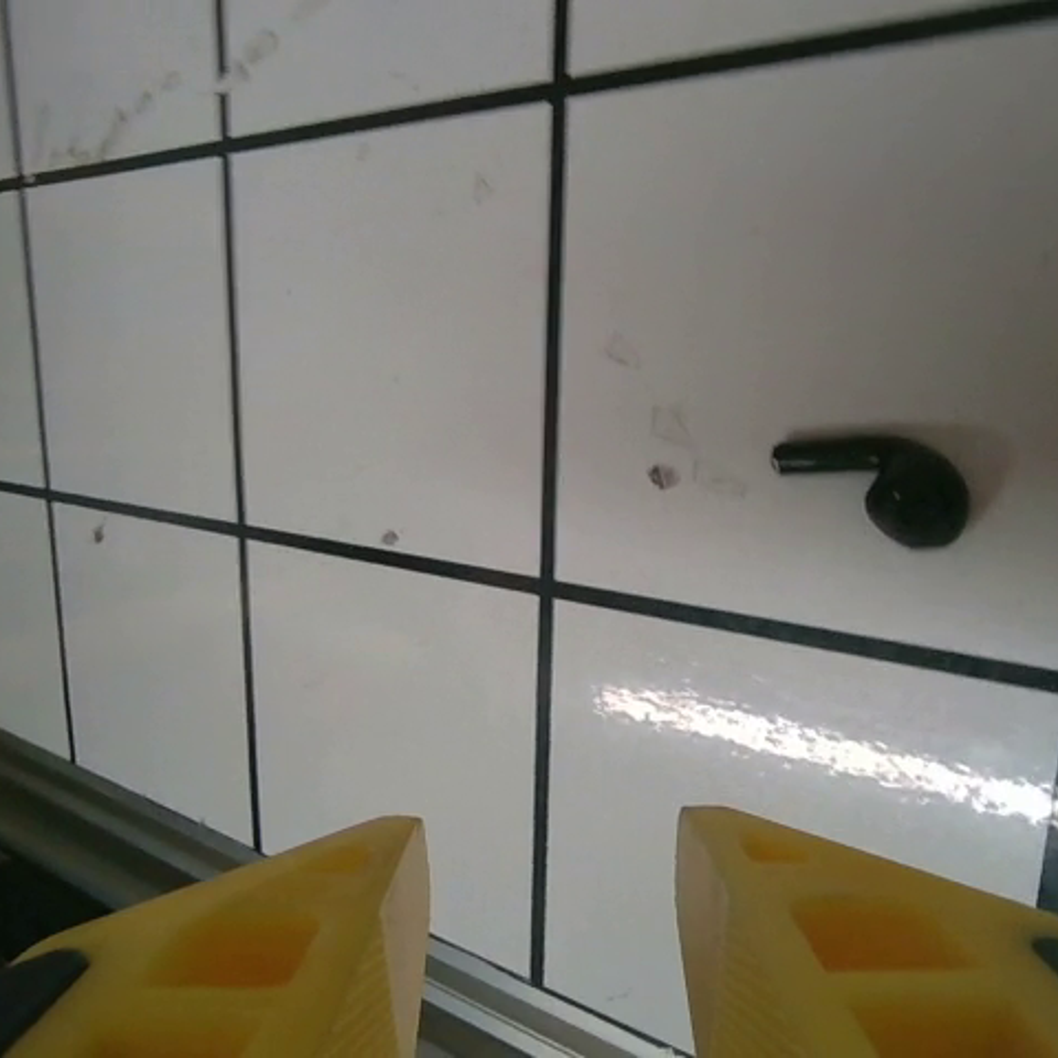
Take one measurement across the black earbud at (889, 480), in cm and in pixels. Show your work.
True size ~ 2.9 cm
Endpoints: (813, 435), (967, 526)
Apparent size = sqrt((967 - 813)**2 + (526 - 435)**2) = 179 px
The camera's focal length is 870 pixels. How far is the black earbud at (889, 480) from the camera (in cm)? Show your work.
Distance from the camera = focal length * true size / apparent size = 870 * 2.9 / 179 = 14.1 cm
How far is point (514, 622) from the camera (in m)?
0.195
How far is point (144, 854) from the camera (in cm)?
29.9
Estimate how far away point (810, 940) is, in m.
0.067
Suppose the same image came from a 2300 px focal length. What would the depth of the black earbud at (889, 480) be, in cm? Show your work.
Distance from the camera = focal length * true size / apparent size = 2300 * 2.9 / 179 = 37.3 cm
